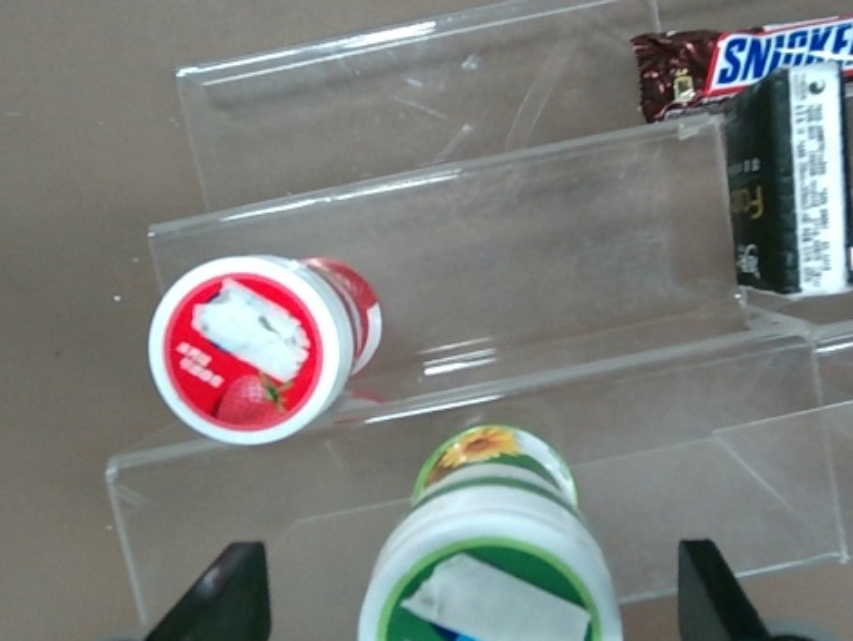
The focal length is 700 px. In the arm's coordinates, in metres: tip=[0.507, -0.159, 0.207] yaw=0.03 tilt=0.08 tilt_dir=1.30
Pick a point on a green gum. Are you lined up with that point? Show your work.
Green gum: at (487, 620)
Where the gripper would land: (476, 550)
Gap right in the image ≈ 0.002 m
Gap up in the image ≈ -0.008 m
Image right, in the arm's axes = (cos(yaw), sin(yaw)) = (cos(0.03), sin(0.03)) = (1.000, 0.030)
Image up, in the arm's axes = (-sin(yaw), cos(yaw)) = (-0.030, 1.000)
Move = gap right * image right + gap up * image up = 0.002 * (1.000, 0.030) + (-0.008) * (-0.030, 1.000) = (0.002, -0.008) m
Goal = tip + move = (0.507, -0.159) + (0.002, -0.008) = (0.509, -0.167) m
Distance to move = sqrt(0.002^2 + (-0.008)^2) = 0.008 m
Lined up (within 0.02 m)? 0.008 < 0.02, so yes
